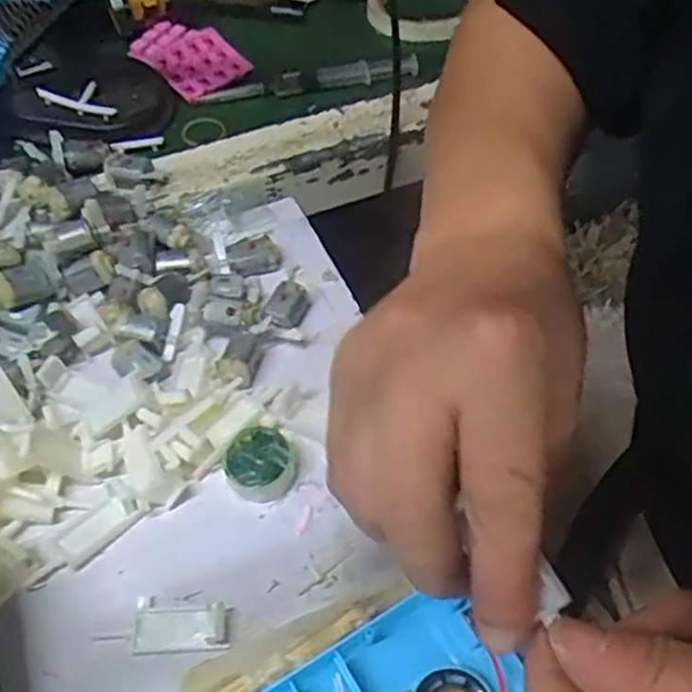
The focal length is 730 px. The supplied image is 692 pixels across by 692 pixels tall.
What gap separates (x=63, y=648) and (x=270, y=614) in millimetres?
88

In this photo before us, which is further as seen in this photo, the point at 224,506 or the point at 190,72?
the point at 190,72

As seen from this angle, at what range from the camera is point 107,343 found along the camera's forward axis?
401 mm

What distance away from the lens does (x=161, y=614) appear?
30.5 centimetres

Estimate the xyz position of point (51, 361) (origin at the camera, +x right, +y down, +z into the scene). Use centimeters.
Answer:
(-15.2, 0.9, 37.7)

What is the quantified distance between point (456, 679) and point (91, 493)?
0.628 feet

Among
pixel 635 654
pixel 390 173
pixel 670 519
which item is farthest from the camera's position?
pixel 390 173

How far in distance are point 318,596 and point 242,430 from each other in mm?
86

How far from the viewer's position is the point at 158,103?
524 mm

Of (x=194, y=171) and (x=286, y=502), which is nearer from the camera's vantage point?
(x=286, y=502)

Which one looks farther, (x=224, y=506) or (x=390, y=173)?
(x=390, y=173)

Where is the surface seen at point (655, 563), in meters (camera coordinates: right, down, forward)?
(0.147, 0.104, 0.340)

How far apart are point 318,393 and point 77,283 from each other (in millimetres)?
157

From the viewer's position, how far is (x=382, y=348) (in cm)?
19.9

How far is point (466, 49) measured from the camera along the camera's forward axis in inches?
14.83

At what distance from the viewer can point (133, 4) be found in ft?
1.898

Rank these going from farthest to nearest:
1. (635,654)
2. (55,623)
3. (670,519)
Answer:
1. (670,519)
2. (55,623)
3. (635,654)

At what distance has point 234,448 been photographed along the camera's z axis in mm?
344

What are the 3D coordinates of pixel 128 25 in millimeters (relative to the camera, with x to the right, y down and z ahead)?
(-171, -251, 588)

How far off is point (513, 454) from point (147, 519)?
0.695 ft

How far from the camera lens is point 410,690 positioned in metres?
0.257

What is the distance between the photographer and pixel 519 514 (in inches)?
7.36

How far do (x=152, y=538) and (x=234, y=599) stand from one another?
0.050 m
